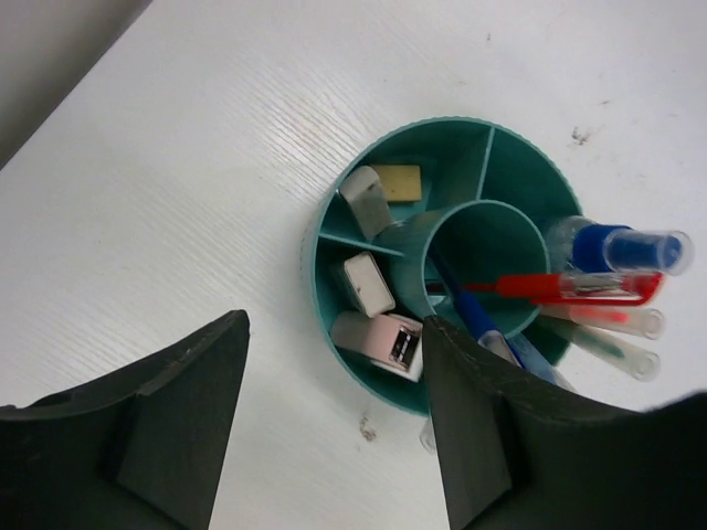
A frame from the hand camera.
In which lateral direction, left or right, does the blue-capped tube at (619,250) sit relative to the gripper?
right
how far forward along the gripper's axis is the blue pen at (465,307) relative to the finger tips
3.0 centimeters
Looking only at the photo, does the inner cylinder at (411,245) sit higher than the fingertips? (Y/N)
Y
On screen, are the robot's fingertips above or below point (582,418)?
above
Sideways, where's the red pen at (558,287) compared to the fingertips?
right 9.2 centimeters
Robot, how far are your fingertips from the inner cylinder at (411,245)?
6.3 centimeters
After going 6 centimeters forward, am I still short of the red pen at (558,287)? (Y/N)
N
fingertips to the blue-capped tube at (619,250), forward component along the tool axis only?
2.7 centimeters
